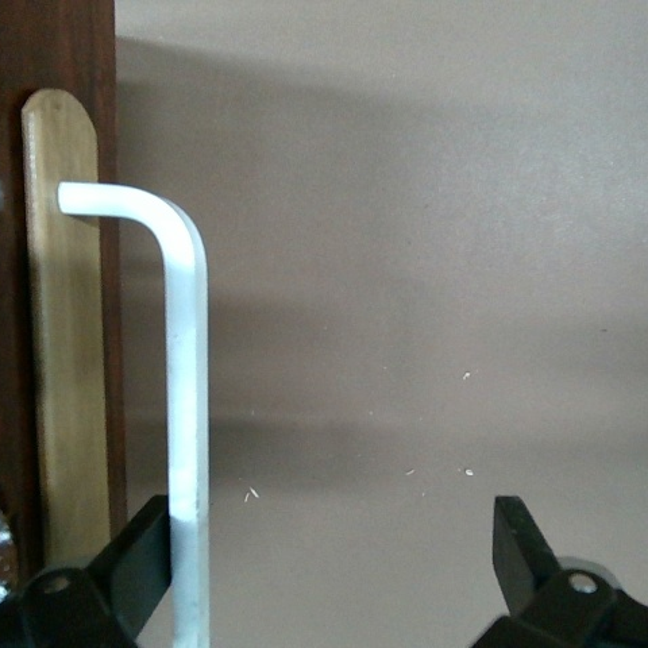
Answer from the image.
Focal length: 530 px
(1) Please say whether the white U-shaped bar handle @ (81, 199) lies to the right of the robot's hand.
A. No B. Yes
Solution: A
